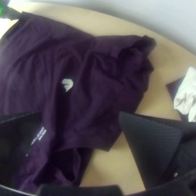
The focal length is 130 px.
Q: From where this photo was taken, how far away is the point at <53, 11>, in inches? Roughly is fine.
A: 15 in
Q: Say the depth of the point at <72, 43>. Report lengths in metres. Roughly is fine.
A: 0.34 m
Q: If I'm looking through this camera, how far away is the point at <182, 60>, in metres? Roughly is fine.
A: 0.31 m
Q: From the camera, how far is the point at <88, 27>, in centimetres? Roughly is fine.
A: 36 cm
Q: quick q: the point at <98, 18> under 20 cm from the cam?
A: no
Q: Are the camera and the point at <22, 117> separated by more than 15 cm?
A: no
